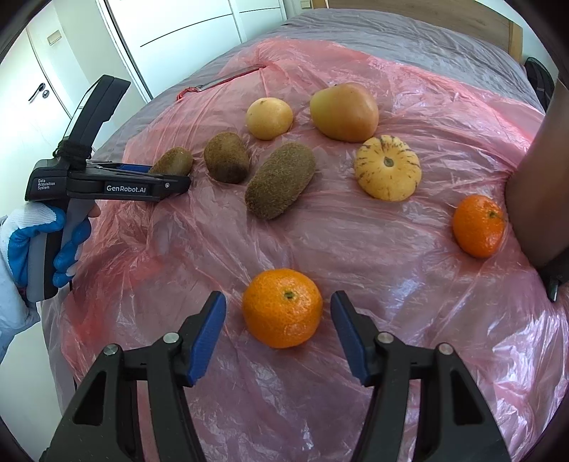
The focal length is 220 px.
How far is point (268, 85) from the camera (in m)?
0.263
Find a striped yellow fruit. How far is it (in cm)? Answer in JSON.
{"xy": [387, 167], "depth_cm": 13.8}
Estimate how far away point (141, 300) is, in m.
0.134
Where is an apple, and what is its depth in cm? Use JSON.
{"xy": [344, 111], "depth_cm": 17.1}
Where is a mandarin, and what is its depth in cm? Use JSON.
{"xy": [283, 307], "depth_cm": 10.5}
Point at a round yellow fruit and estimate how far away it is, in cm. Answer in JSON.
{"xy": [270, 118], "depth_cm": 20.2}
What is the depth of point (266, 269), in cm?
14.1
